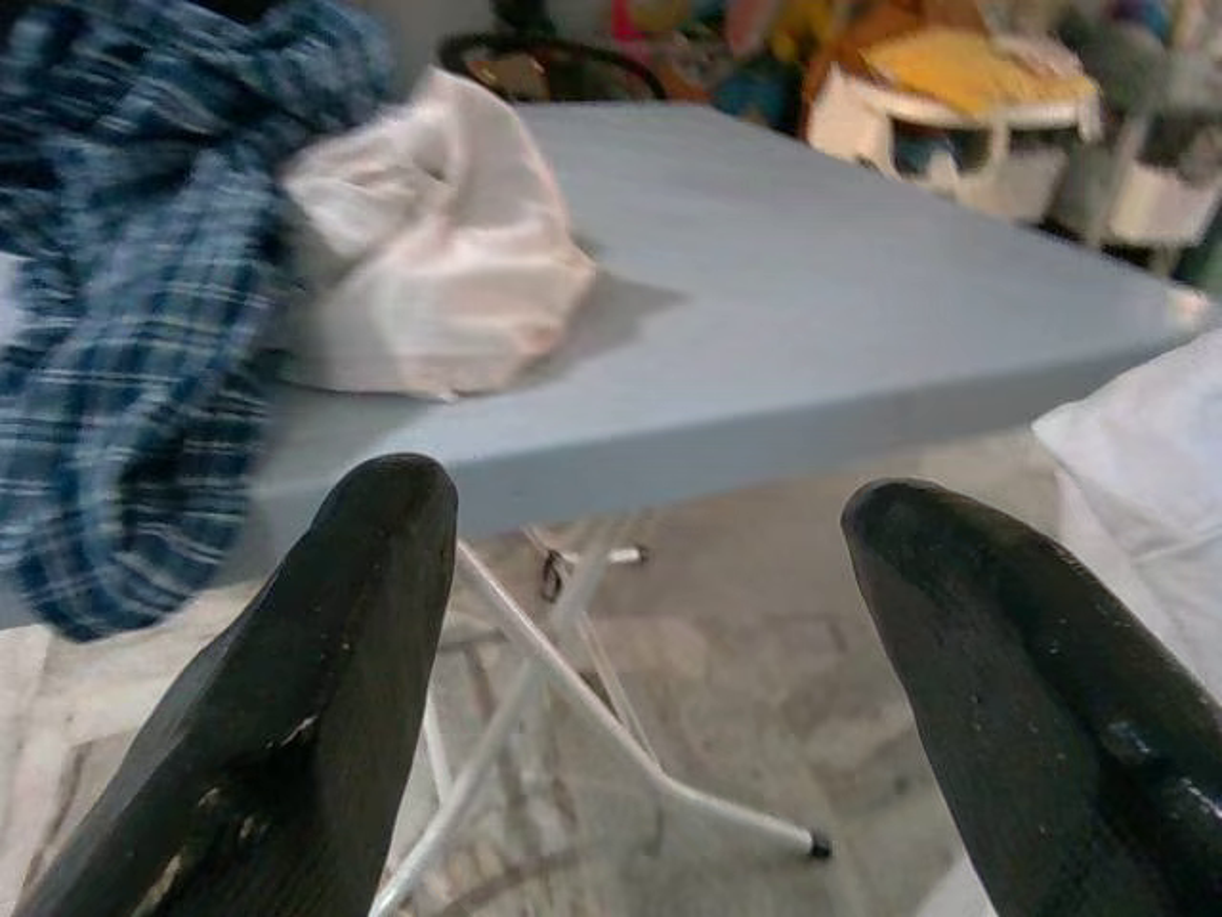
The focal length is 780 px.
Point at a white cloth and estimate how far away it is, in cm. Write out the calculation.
Location: (447, 268)
Edge pixels: (296, 236), (567, 231)
Size in the image = sqrt((567 - 296)**2 + (236 - 231)**2) = 271 px
True size ~ 13.4 cm
Depth = focal length * true size / size in the image = 780 * 13.4 / 271 = 38.6 cm
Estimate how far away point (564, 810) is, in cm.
98.7
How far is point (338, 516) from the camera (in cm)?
8.0
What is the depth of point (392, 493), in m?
0.086
